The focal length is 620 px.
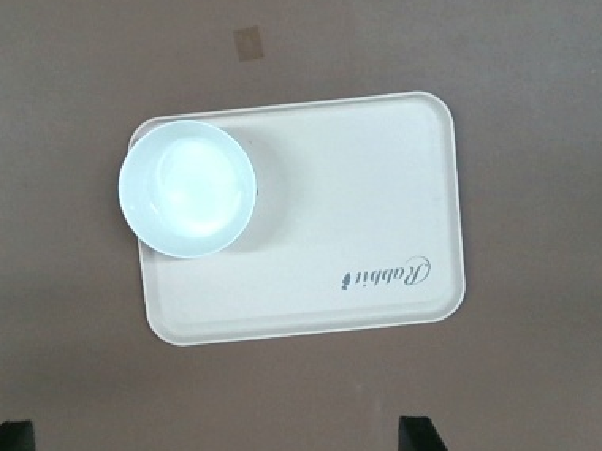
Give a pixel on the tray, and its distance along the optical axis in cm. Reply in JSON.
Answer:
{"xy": [365, 209], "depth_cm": 59.2}

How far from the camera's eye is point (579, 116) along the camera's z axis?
595 millimetres

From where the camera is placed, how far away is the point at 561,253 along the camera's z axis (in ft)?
2.00

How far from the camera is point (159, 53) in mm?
563

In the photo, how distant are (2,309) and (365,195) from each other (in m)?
0.37

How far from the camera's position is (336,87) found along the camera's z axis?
0.58 m

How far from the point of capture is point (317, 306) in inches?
23.62

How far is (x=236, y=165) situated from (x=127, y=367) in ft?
0.75

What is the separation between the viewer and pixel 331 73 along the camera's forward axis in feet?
1.89

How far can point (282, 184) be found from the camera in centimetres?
58.5

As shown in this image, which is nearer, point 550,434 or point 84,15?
point 84,15

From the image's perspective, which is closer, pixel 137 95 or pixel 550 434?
pixel 137 95

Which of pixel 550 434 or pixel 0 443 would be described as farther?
pixel 550 434

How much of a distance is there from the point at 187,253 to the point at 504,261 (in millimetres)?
303

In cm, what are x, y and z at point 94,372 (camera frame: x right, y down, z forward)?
(-20.3, 14.4, 59.5)

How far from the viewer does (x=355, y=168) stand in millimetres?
587

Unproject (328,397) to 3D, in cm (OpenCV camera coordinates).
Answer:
(2.6, 16.9, 61.2)

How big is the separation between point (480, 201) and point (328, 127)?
0.533 feet
